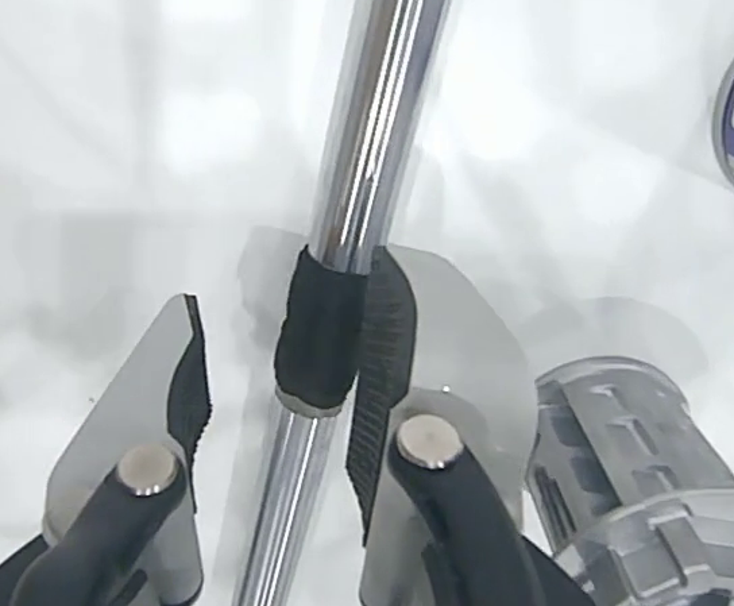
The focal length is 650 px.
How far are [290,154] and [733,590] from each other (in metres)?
0.12

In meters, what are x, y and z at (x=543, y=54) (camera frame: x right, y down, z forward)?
(0.034, -0.048, 0.132)

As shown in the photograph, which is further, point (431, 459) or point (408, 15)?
point (408, 15)

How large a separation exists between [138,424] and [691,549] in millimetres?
92

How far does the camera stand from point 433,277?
0.11m

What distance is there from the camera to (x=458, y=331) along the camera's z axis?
0.10 meters

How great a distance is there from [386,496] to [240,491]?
0.372 feet

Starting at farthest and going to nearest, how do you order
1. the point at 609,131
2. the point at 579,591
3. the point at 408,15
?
the point at 609,131, the point at 408,15, the point at 579,591

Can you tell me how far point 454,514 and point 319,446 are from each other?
0.09m

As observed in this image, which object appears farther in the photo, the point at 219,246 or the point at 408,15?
the point at 219,246

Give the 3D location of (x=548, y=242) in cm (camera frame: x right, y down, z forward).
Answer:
(4.0, -1.1, 15.1)

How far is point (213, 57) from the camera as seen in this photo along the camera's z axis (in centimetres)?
13.0

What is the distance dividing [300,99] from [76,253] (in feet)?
0.21

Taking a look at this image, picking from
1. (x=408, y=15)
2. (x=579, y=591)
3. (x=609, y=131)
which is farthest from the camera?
(x=609, y=131)

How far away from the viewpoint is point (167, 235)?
14.8 cm

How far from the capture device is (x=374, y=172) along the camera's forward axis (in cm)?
12.9

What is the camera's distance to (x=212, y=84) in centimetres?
13.3

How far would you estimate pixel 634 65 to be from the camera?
13.4 cm

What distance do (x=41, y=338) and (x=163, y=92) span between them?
73 mm

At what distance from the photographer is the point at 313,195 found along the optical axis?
0.14 metres

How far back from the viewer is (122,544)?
7.5 cm

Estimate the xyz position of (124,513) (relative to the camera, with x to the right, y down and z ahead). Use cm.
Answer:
(-3.0, 2.7, 7.8)

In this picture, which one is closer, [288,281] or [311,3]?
[311,3]
